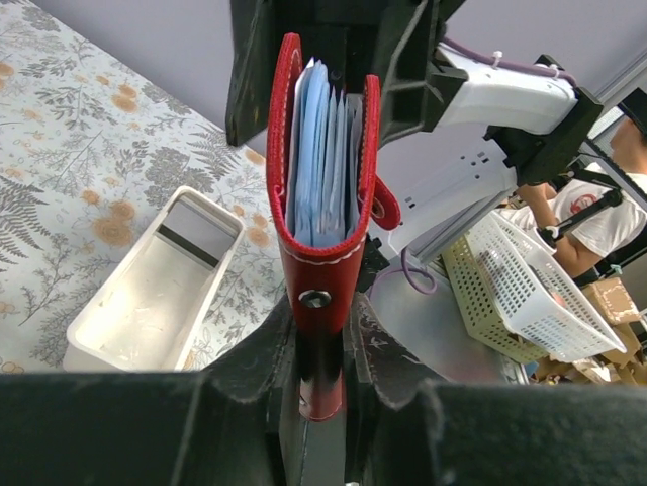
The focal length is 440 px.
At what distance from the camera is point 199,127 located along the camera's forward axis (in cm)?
78.8

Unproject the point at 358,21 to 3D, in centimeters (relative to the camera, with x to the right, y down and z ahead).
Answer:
(1.9, -11.8, 23.2)

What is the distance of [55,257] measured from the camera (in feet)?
1.498

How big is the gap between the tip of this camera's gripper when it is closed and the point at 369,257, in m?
0.418

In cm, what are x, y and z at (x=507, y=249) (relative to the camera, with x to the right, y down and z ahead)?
(37.2, 1.3, 86.8)

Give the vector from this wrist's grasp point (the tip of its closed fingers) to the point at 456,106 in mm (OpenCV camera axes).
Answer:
(117, -140, 233)

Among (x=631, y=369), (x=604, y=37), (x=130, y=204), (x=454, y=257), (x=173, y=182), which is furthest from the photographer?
(x=631, y=369)

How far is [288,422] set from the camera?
0.264ft

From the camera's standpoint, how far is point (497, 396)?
0.105 ft

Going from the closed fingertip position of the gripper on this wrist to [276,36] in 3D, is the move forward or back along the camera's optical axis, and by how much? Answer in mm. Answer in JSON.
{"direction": "forward", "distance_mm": 84}

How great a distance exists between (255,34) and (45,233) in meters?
0.388

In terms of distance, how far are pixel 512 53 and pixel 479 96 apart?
0.436 meters

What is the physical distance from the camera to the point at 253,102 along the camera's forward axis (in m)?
0.203

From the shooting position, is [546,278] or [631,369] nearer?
[546,278]

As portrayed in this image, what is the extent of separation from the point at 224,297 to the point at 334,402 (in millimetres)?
447

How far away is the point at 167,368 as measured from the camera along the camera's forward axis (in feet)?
1.384

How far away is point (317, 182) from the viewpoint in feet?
0.305

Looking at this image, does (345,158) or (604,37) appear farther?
(604,37)

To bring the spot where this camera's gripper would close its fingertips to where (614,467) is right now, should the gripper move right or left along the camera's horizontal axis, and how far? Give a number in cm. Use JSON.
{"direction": "right", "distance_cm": 1.9}

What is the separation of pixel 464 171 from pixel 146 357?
423 millimetres

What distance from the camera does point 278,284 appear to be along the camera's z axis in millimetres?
641

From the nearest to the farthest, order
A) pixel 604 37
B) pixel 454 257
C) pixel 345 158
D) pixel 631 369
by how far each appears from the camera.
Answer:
1. pixel 345 158
2. pixel 604 37
3. pixel 454 257
4. pixel 631 369

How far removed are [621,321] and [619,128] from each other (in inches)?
92.08

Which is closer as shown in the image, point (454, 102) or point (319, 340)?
point (319, 340)

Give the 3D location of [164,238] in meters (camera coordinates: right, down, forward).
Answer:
(-0.203, -0.006, 0.556)

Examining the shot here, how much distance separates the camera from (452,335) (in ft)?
2.767

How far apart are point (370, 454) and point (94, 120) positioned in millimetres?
698
